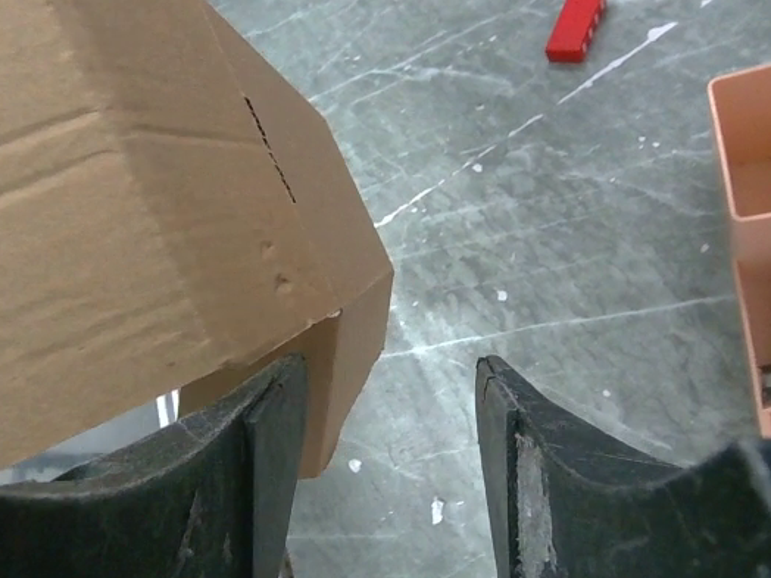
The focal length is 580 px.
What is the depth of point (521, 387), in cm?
12.5
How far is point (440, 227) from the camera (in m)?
0.451
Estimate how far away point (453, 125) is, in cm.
48.1
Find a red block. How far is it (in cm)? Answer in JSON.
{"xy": [581, 12], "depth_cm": 44.5}
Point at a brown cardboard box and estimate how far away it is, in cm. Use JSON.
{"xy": [153, 225], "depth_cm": 12.4}
